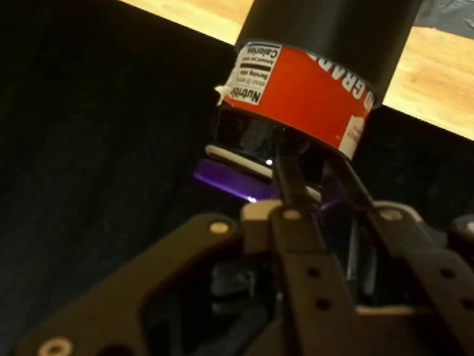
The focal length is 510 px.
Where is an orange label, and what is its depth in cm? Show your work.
Location: (288, 85)
Endpoints: (235, 63), (364, 120)
Apparent size = sqrt((364 - 235)^2 + (120 - 63)^2) = 141 px
Real size ≈ 6.7 cm
Distance = focal length * real size / apparent size = 510 * 6.7 / 141 = 24.2 cm
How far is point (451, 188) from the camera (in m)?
0.689
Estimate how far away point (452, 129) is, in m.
0.464
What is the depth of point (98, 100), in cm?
78.3
